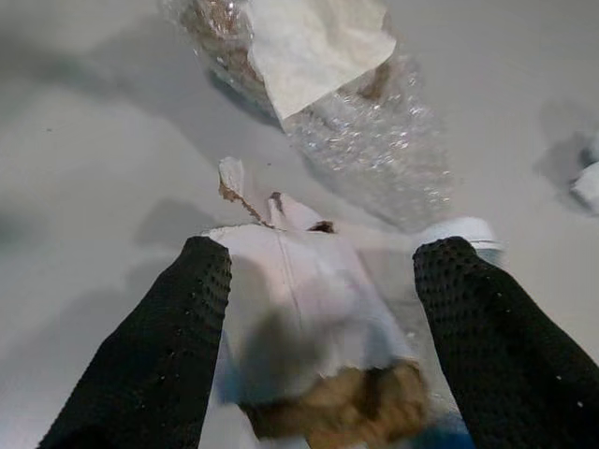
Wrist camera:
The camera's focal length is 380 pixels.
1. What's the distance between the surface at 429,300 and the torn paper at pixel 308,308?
About 3.5 centimetres.
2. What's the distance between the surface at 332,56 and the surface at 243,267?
About 8.5 centimetres.
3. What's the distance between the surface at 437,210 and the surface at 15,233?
About 16.8 centimetres.
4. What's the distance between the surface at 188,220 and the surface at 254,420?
About 7.6 centimetres.
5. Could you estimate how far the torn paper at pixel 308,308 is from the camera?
About 11.3 centimetres.
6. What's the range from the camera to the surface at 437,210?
About 17.5 centimetres.
